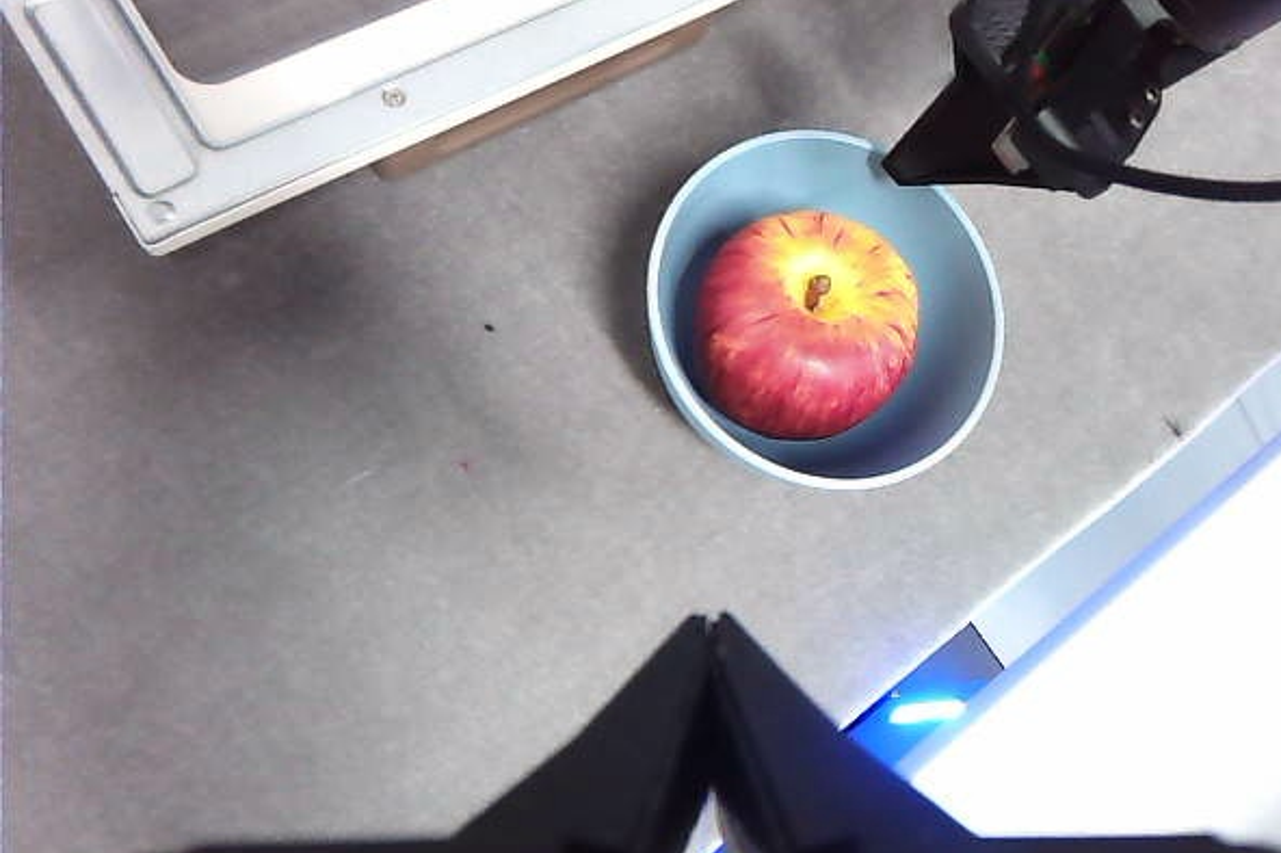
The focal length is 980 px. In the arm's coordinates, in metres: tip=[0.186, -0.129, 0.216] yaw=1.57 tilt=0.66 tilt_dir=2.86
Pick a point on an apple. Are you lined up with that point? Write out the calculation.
Apple: at (806, 299)
Going straight down, the gripper lands at: (580, 709)
Gap right in the image ≈ 0.061 m
Gap up in the image ≈ 0.122 m
Image right, in the arm's axes = (cos(yaw), sin(yaw)) = (cos(1.57), sin(1.57)) = (0.001, 1.000)
Image up, in the arm's axes = (-sin(yaw), cos(yaw)) = (-1.000, 0.001)
Move = gap right × image right + gap up × image up = 0.061 × (0.001, 1.000) + 0.122 × (-1.000, 0.001) = (-0.122, 0.061) m
Target = tip + move = (0.186, -0.129) + (-0.122, 0.061) = (0.064, -0.068) m
Length of the move = √((-0.122)² + 0.061²) = 0.136 m
Lined up (within 0.02 m)? 0.136 ≥ 0.02, so no
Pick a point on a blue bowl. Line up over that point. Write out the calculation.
Blue bowl: at (786, 169)
Going straight down, the gripper lands at: (580, 709)
Gap right in the image ≈ 0.062 m
Gap up in the image ≈ 0.179 m
Image right, in the arm's axes = (cos(yaw), sin(yaw)) = (cos(1.57), sin(1.57)) = (0.001, 1.000)
Image up, in the arm's axes = (-sin(yaw), cos(yaw)) = (-1.000, 0.001)
Move = gap right × image right + gap up × image up = 0.062 × (0.001, 1.000) + 0.179 × (-1.000, 0.001) = (-0.179, 0.062) m
Target = tip + move = (0.186, -0.129) + (-0.179, 0.062) = (0.007, -0.067) m
Length of the move = √((-0.179)² + 0.062²) = 0.189 m
Lined up before moving (within 0.02 m)? 0.189 ≥ 0.02, so no
